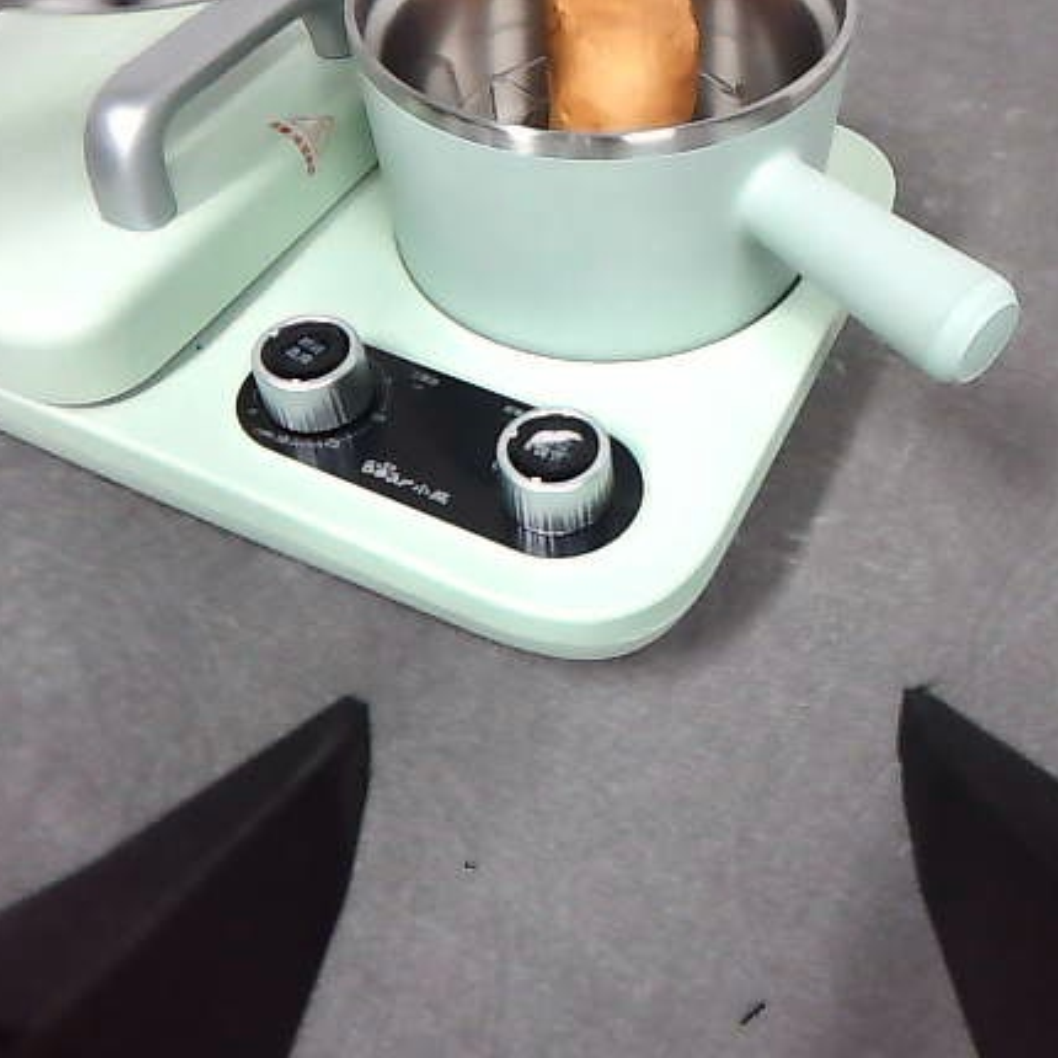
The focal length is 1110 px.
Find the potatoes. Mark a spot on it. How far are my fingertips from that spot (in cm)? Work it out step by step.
Where the fingertips would meet: pixel (641, 730), depth ≈ 12.3 cm
Potatoes: pixel (618, 30), depth ≈ 34.3 cm
Forward = object depth - fingertip depth = 34.3 - 12.3 = 22.0 cm
Right of the fingertips ≈ -0.5 cm
Down from the fingertips ≈ -16.3 cm
Total distance = √(forward² + right² + down²) = √(22.0² + (-0.5)² + (-16.3)²) = 27.4 cm
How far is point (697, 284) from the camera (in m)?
0.343
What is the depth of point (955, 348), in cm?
28.8
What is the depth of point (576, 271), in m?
0.333
